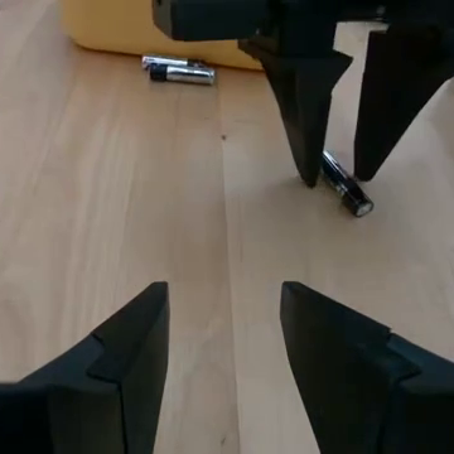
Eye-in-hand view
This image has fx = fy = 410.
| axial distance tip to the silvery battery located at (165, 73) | 0.19 m |
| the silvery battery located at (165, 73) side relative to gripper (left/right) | left |
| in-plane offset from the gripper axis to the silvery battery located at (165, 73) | left: 0.02 m, up: 0.06 m |
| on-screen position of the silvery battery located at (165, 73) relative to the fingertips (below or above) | above |
